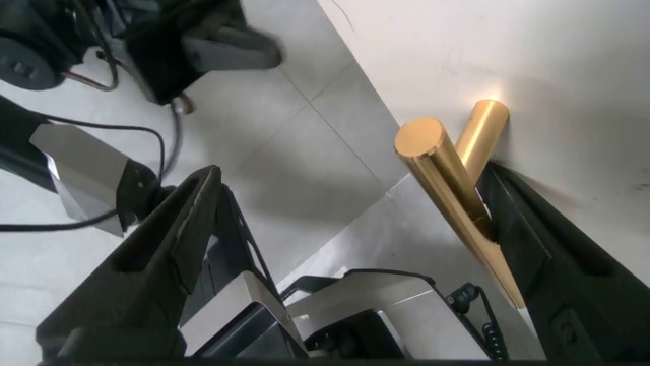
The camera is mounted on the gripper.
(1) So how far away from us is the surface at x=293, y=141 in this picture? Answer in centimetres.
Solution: It's 69.1 centimetres away.
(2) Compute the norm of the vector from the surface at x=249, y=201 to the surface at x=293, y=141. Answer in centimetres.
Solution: Around 18.6 centimetres.
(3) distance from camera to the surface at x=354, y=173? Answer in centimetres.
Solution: Roughly 80.0 centimetres from the viewpoint.
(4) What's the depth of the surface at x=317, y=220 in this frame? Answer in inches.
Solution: It's roughly 34.1 inches from the lens.
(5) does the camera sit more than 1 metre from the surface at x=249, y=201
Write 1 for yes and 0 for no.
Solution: 0
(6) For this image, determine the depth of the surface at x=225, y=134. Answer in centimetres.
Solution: I'd say 64.0 centimetres.
